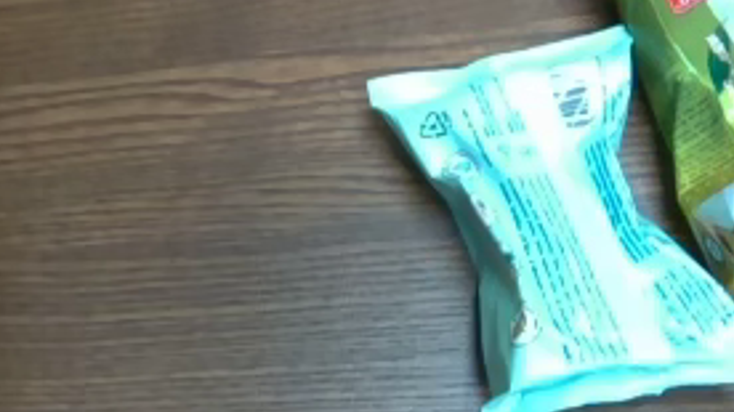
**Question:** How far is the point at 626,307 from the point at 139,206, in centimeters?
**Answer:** 16.7 cm.

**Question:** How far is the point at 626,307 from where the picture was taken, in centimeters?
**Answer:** 25.1 cm.

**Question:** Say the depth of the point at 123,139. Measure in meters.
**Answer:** 0.319 m.

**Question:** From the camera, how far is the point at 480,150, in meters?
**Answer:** 0.278 m.

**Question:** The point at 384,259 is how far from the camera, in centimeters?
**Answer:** 29.6 cm.

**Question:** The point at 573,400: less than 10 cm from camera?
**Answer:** No.

